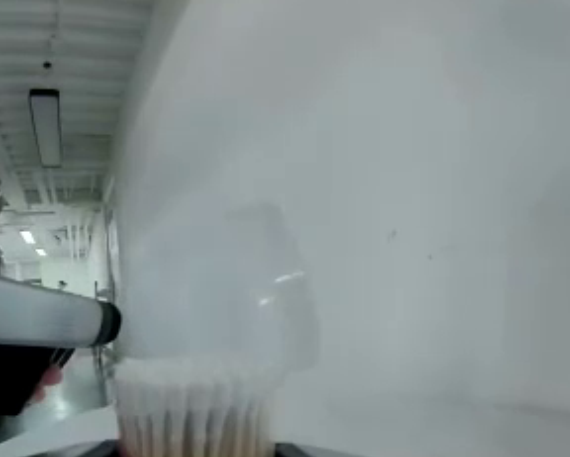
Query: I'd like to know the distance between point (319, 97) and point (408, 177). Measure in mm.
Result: The estimated distance from point (408, 177) to point (319, 97) is 245 mm.
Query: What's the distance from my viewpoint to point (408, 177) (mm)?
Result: From the viewpoint of this photo, point (408, 177) is 452 mm away.
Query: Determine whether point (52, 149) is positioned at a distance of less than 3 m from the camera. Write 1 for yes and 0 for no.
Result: 1
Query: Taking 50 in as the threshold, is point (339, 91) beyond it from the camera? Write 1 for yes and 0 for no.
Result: 0
